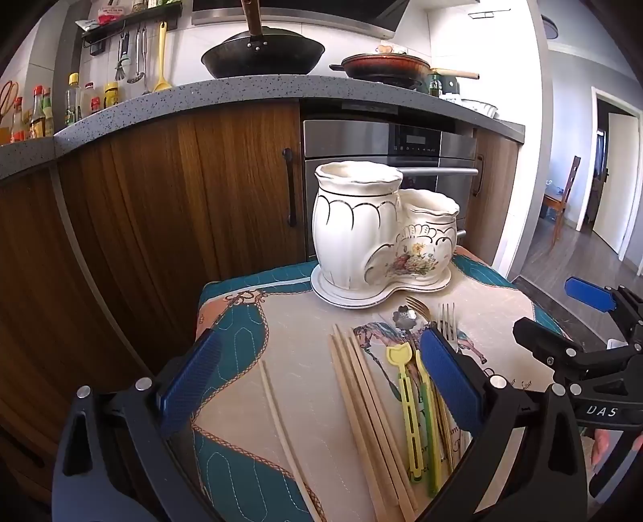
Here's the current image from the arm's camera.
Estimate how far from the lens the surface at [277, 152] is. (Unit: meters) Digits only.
0.403
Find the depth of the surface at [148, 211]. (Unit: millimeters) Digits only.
345
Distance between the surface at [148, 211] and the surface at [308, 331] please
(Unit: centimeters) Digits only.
33.8
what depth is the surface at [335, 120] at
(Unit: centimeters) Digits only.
41.7
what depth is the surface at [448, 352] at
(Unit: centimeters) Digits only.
8.4
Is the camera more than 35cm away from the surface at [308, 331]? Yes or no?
no
